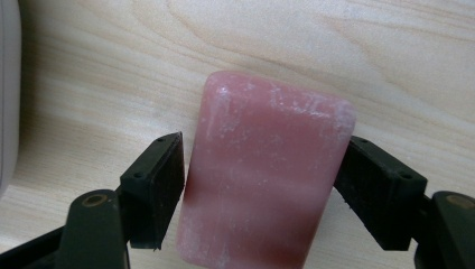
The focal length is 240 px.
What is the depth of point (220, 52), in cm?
10.5
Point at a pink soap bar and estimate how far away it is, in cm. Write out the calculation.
Pixel: (276, 126)
Edge pixels: (190, 162), (328, 194)
Span in the image = √((328 - 190)² + (194 - 162)²) = 142 px
True span ≈ 4.3 cm
Depth = focal length × true span / span in the image = 240 × 4.3 / 142 = 7.3 cm
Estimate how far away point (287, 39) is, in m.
0.10
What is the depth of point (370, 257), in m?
0.12
